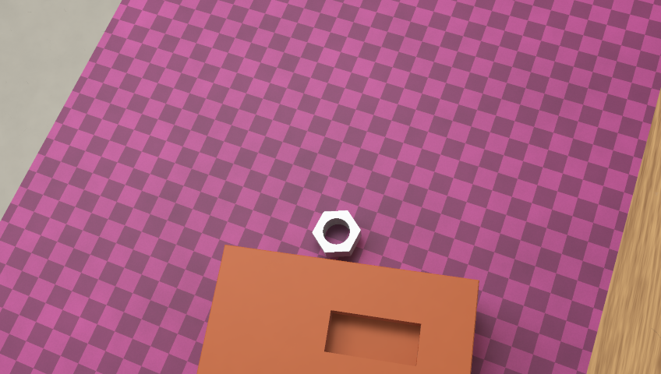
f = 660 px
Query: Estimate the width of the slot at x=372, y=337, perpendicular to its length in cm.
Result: about 2.2 centimeters
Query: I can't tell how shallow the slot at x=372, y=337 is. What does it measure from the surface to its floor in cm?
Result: about 1.1 centimeters
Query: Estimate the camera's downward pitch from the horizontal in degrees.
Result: about 70 deg
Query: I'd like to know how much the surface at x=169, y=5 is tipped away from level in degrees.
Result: about 0 deg
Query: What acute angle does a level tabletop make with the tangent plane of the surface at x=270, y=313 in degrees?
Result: about 0 deg
